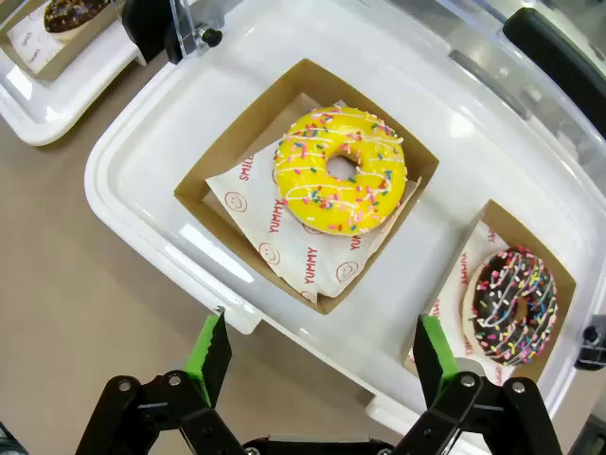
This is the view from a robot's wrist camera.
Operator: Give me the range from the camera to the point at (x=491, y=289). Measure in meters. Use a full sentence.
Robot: From the viewpoint of this photo, the point at (x=491, y=289) is 0.221 m away.
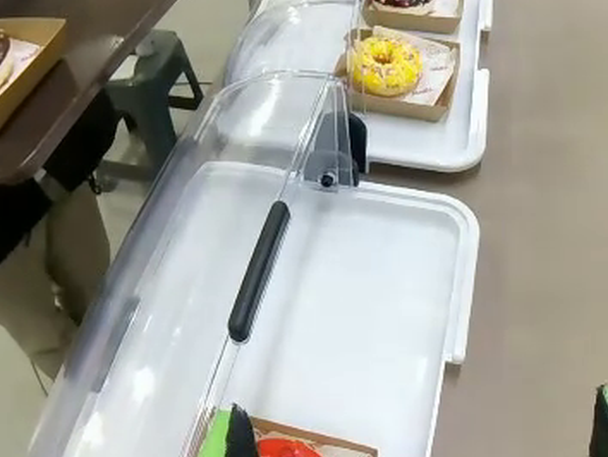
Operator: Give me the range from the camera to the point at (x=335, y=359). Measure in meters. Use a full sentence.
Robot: From the viewpoint of this photo, the point at (x=335, y=359) is 0.532 m away.
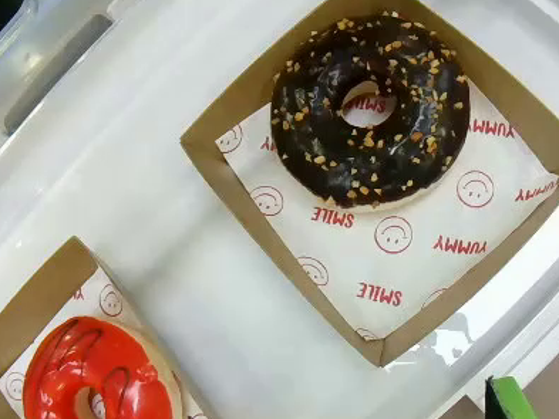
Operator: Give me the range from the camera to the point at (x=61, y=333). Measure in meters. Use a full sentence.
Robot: From the viewpoint of this photo, the point at (x=61, y=333) is 0.246 m away.
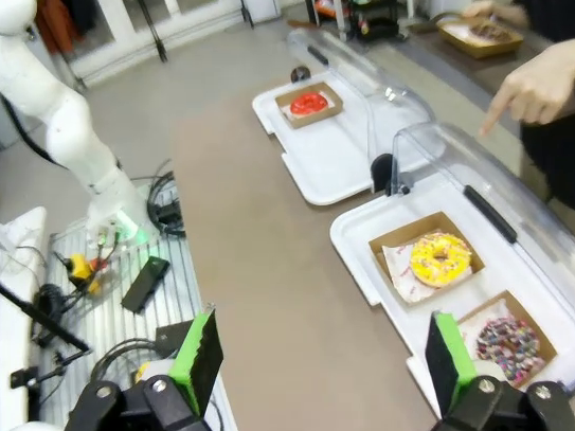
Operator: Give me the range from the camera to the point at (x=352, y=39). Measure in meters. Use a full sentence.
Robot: From the viewpoint of this photo, the point at (x=352, y=39) is 3.205 m away.
